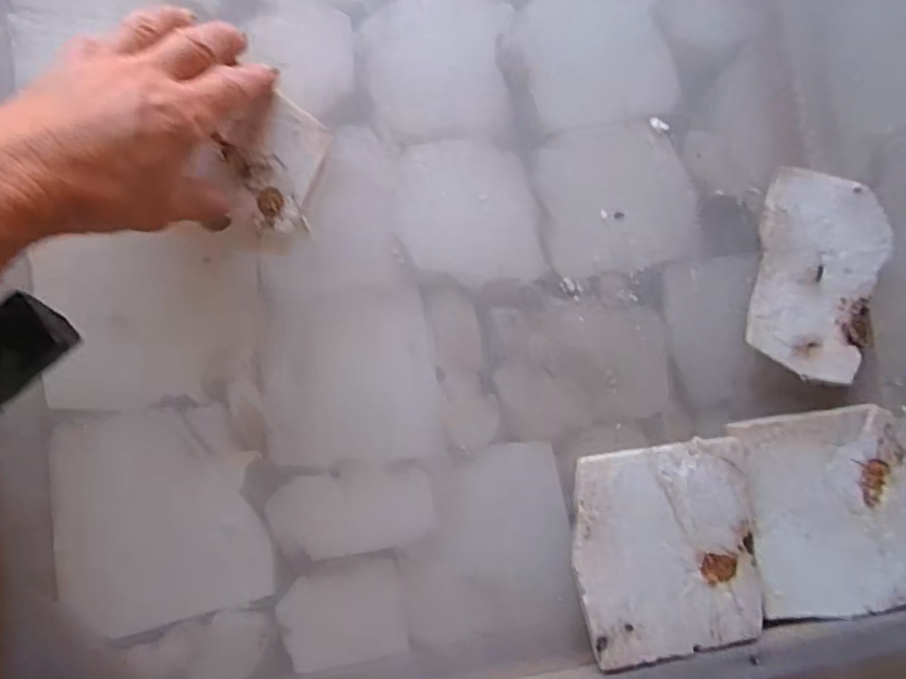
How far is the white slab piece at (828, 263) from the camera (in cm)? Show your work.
Opposite edges: (840, 177), (791, 371)
Real size ≈ 11.5 cm
Apparent size = sqrt((840 - 791)^2 + (371 - 177)^2) = 200 px
Focal length ≈ 620 px
Depth = focal length * real size / apparent size = 620 * 11.5 / 200 = 35.6 cm
